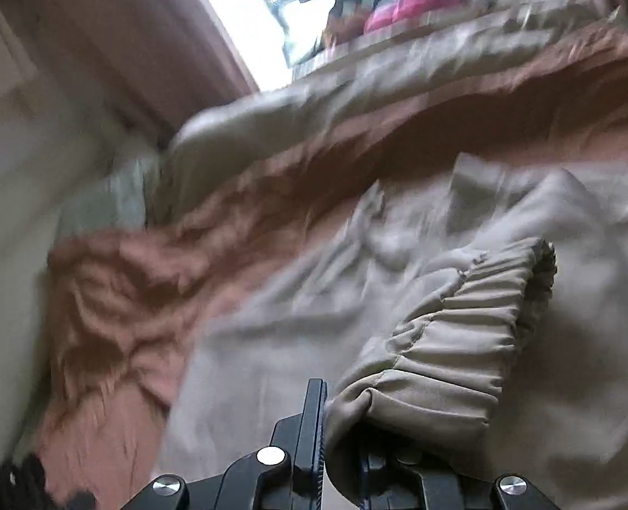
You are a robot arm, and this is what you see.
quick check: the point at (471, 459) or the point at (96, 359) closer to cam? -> the point at (471, 459)
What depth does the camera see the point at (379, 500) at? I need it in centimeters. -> ~5.9 centimetres
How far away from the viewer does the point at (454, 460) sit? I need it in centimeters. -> ~6.7 centimetres
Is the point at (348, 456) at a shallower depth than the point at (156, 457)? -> yes
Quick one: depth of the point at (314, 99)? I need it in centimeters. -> ~71.2 centimetres
